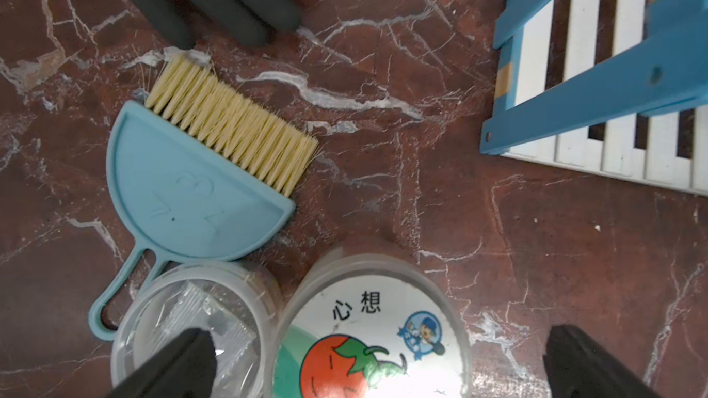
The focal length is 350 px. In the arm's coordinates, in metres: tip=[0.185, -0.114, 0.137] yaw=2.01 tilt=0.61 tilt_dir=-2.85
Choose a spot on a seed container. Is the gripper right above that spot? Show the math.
Seed container: at (369, 354)
Where the gripper would land: (368, 298)
Offset right in the image ≈ 0.000 m
Offset up in the image ≈ -0.020 m
Image right, in the arm's axes = (cos(yaw), sin(yaw)) = (cos(2.01), sin(2.01)) = (-0.425, 0.905)
Image up, in the arm's axes = (-sin(yaw), cos(yaw)) = (-0.905, -0.425)
Move = offset right × image right + offset up × image up = 0.000 × (-0.425, 0.905) + (-0.020) × (-0.905, -0.425) = (0.018, 0.009) m
Goal = tip + move = (0.185, -0.114) + (0.018, 0.009) = (0.203, -0.105) m
Length of the move = √(0.018² + 0.009²) = 0.02012 m
Lined up (within 0.02 m)? 0.02012 ≥ 0.02, so no
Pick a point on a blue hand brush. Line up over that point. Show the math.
Blue hand brush: at (207, 161)
Where the gripper would land: (368, 298)
Offset right in the image ≈ -0.095 m
Offset up in the image ≈ 0.059 m
Image right, in the arm's axes = (cos(yaw), sin(yaw)) = (cos(2.01), sin(2.01)) = (-0.425, 0.905)
Image up, in the arm's axes = (-sin(yaw), cos(yaw)) = (-0.905, -0.425)
Move = offset right × image right + offset up × image up = -0.095 × (-0.425, 0.905) + 0.059 × (-0.905, -0.425) = (-0.013, -0.111) m
Goal = tip + move = (0.185, -0.114) + (-0.013, -0.111) = (0.172, -0.225) m
Length of the move = √((-0.013)² + (-0.111)²) = 0.112 m
Lined up before moving (within 0.02 m)? 0.112 ≥ 0.02, so no
